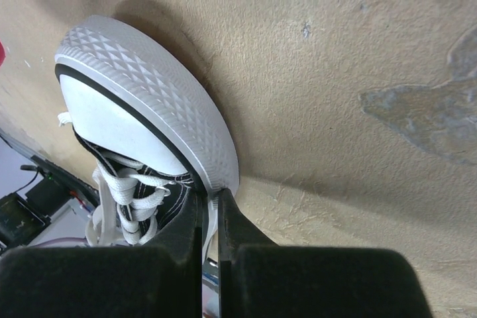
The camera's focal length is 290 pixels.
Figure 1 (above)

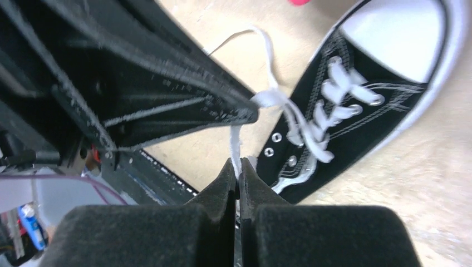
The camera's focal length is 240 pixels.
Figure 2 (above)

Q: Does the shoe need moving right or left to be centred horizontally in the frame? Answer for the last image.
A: left
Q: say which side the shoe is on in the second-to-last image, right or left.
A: left
